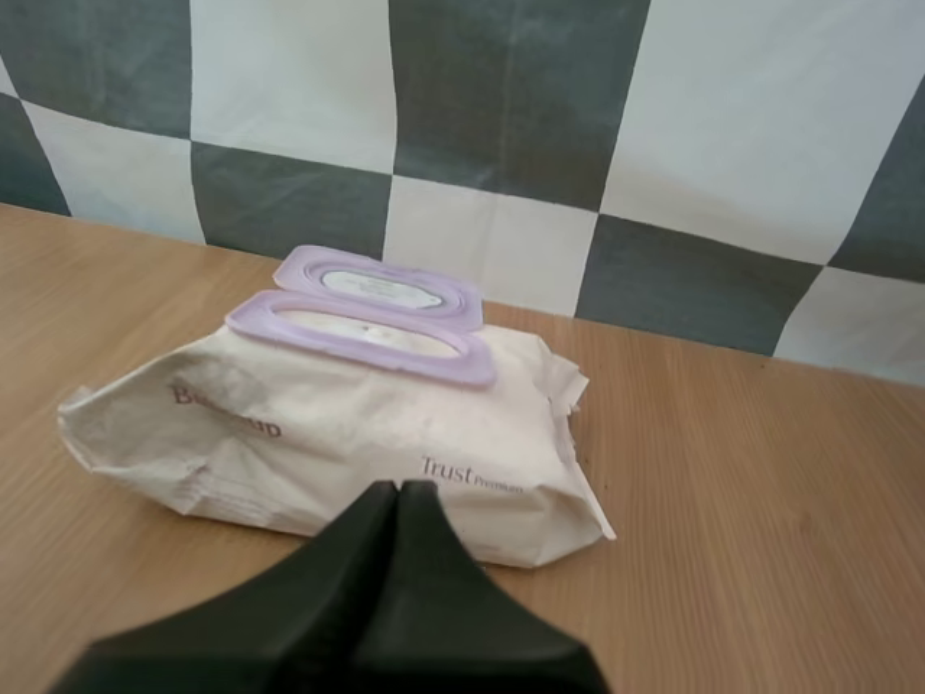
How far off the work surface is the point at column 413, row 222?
49 mm
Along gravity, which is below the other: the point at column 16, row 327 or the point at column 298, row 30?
the point at column 16, row 327
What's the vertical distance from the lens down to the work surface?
219 mm
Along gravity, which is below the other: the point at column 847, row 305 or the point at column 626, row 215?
the point at column 847, row 305
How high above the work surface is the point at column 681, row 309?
24 mm
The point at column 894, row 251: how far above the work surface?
102 mm
